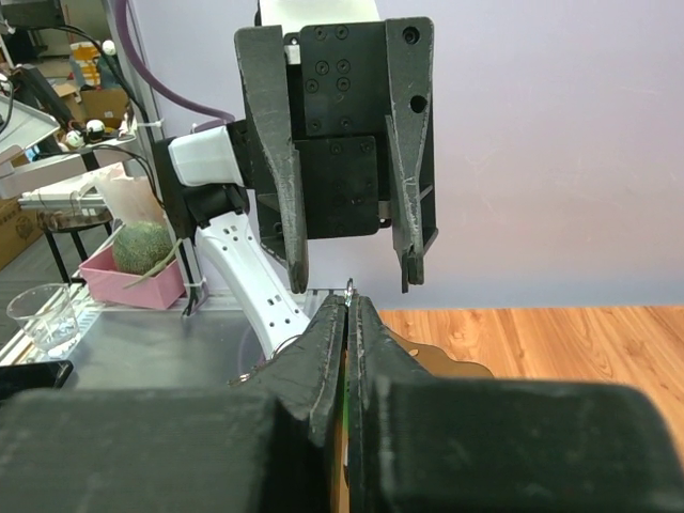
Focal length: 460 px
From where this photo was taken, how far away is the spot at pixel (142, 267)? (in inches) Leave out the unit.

32.6

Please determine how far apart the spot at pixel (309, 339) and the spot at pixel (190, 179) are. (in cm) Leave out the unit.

45.9

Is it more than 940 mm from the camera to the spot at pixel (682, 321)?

No.

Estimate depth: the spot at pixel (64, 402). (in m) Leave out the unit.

0.034

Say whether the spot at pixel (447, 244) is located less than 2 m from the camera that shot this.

Yes.

